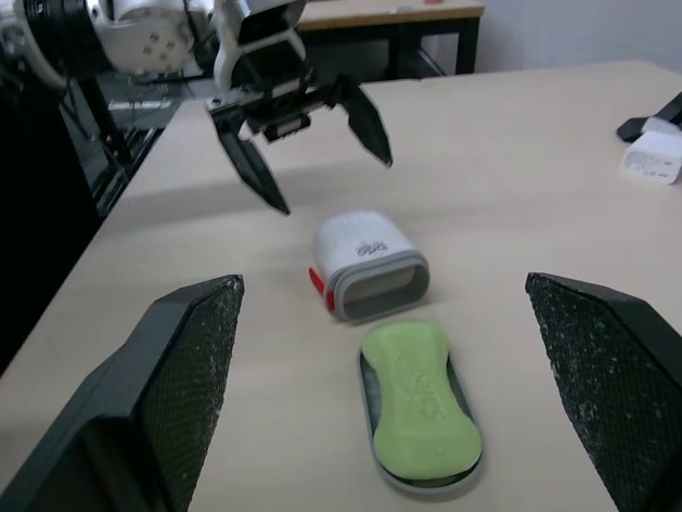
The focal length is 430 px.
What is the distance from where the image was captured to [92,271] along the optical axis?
0.401 metres

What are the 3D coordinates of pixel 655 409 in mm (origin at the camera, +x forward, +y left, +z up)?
(61, -46, -23)

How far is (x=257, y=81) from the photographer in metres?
0.298

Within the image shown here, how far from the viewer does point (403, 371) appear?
0.239 m

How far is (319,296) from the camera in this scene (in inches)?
12.92

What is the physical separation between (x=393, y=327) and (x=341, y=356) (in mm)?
42

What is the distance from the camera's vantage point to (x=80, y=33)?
1.020 ft

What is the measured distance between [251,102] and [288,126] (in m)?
0.038

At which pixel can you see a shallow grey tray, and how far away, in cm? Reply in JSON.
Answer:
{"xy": [470, 419], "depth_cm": 23.2}

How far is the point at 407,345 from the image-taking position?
253 mm

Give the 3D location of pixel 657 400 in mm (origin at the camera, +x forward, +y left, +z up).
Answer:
(61, -46, -21)

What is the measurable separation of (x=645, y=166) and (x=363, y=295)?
0.355 meters

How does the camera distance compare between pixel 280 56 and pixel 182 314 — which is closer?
pixel 182 314

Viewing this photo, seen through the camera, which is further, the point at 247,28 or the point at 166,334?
the point at 247,28

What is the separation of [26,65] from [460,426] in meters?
0.390

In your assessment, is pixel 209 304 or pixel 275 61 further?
pixel 275 61

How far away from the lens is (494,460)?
0.216m

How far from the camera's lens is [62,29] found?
1.010ft
